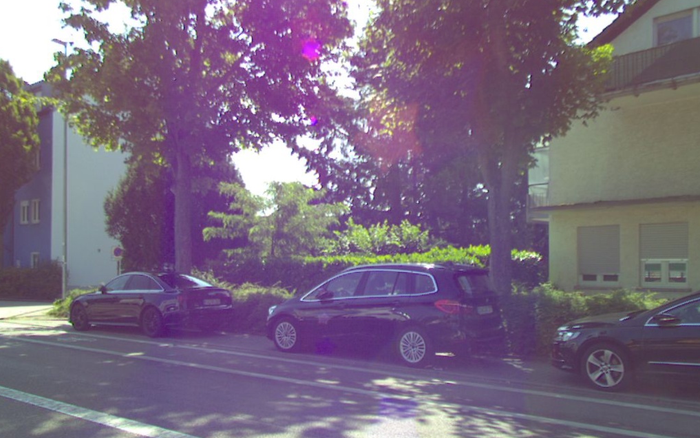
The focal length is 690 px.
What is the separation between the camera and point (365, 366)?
1107cm

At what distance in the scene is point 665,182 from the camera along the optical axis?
1874 cm

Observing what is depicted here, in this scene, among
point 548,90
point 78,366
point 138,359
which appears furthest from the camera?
point 548,90

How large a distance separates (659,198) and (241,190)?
1318 centimetres

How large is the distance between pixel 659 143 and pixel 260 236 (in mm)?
11904

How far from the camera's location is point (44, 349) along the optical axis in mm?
12078

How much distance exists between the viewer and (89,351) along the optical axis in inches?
477

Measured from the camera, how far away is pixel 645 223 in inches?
752

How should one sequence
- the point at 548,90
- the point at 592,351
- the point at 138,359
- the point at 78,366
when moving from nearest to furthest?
the point at 592,351
the point at 78,366
the point at 138,359
the point at 548,90

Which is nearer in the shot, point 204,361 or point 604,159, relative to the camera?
point 204,361

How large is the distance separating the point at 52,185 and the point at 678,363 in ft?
105

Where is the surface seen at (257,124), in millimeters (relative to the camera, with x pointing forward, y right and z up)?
(19425, -2651, 2571)

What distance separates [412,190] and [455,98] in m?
28.5

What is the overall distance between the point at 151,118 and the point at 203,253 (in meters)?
7.37

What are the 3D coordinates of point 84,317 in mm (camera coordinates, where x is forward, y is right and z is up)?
(16602, -6595, -2379)

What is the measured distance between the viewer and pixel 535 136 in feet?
42.6

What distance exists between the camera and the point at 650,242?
19.0 m

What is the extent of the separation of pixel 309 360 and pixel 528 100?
5.87 metres

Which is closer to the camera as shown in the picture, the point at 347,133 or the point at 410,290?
the point at 410,290

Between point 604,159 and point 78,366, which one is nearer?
point 78,366

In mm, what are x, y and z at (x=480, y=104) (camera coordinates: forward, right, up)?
(13006, 2404, 2061)

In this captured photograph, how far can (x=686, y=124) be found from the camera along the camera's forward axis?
60.6 ft

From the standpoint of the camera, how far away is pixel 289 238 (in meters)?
21.6
